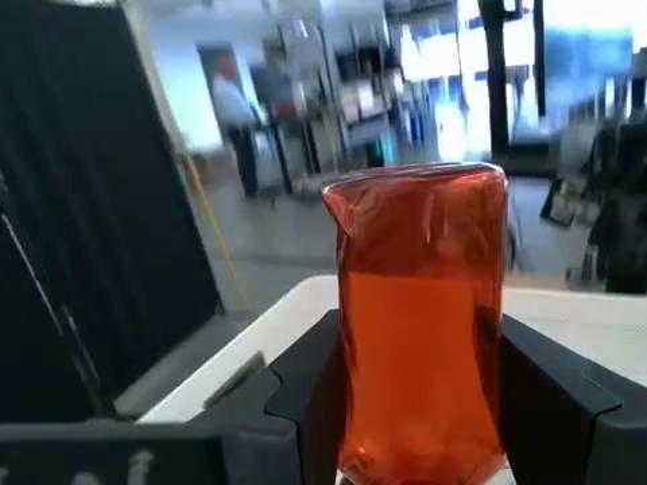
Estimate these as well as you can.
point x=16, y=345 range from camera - 1.7 m
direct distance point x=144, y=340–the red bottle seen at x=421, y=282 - 2.3 m
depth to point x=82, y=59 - 1.9 m
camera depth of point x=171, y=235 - 2.2 m
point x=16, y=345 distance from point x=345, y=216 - 2.0 m
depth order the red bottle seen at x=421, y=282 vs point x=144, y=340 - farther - Point x=144, y=340
